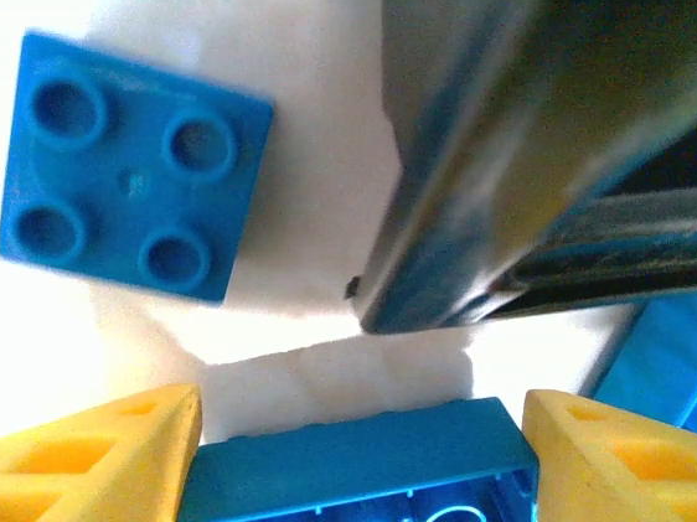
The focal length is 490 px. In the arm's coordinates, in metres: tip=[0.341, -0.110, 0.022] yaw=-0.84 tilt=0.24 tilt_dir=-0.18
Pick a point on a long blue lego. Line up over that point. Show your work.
Long blue lego: pixel (423, 465)
Going straight down, the gripper lands at: (353, 375)
Offset right in the picture ≈ 0.010 m
Offset up in the picture ≈ -0.006 m
Picture right, in the arm's axes = (cos(yaw), sin(yaw)) = (cos(-0.84), sin(-0.84)) = (0.667, -0.745)
Picture up, in the arm's axes = (-sin(yaw), cos(yaw)) = (0.745, 0.667)
Move = offset right × picture right + offset up × picture up = 0.010 × (0.667, -0.745) + (-0.006) × (0.745, 0.667) = (0.002, -0.011) m
Goal = tip + move = (0.341, -0.110) + (0.002, -0.011) = (0.343, -0.121) m
Length of the move = √(0.002² + (-0.011)²) = 0.011 m
Lined up before moving (within 0.02 m)? 0.011 < 0.02, so yes
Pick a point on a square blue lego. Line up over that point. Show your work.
Square blue lego: pixel (134, 159)
Going straight down, the gripper lands at: (353, 375)
Offset right in the picture ≈ -0.033 m
Offset up in the picture ≈ 0.051 m
Picture right, in the arm's axes = (cos(yaw), sin(yaw)) = (cos(-0.84), sin(-0.84)) = (0.667, -0.745)
Picture up, in the arm's axes = (-sin(yaw), cos(yaw)) = (0.745, 0.667)
Move = offset right × picture right + offset up × picture up = -0.033 × (0.667, -0.745) + 0.051 × (0.745, 0.667) = (0.016, 0.059) m
Goal = tip + move = (0.341, -0.110) + (0.016, 0.059) = (0.357, -0.051) m
Length of the move = √(0.016² + 0.059²) = 0.061 m
Lined up before moving (within 0.02 m)? 0.061 ≥ 0.02, so no
